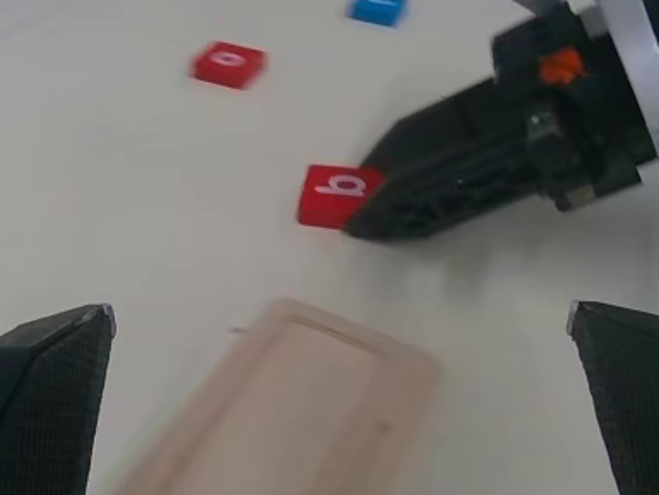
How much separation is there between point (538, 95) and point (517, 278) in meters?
0.07

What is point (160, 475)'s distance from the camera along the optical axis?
0.18 m

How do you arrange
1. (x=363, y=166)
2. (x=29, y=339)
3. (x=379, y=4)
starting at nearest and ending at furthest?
(x=29, y=339), (x=363, y=166), (x=379, y=4)

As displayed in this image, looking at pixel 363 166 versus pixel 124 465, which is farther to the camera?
pixel 363 166

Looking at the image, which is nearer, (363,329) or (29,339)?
(29,339)

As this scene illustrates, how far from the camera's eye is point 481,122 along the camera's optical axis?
235mm

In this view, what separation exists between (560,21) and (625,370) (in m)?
0.16

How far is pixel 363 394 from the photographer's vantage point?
210 mm

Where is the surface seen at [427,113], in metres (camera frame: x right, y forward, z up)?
(0.037, 0.263, 0.051)

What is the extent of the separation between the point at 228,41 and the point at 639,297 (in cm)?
26.5

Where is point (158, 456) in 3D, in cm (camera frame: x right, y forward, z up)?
(-4.8, 18.3, -5.8)

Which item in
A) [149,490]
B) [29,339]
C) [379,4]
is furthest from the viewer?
[379,4]

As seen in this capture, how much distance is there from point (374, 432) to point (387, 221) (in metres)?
0.09

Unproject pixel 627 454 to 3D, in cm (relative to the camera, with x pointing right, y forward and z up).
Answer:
(3.9, 8.9, -2.7)

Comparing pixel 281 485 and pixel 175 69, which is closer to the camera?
pixel 281 485

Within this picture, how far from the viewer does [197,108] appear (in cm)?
33.5

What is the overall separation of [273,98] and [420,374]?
0.614 ft

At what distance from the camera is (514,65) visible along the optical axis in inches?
8.73

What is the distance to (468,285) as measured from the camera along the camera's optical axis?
25.2 centimetres

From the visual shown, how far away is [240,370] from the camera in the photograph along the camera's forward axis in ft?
0.69

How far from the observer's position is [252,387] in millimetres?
206

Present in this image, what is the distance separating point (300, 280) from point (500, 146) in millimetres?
83

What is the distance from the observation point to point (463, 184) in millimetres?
237
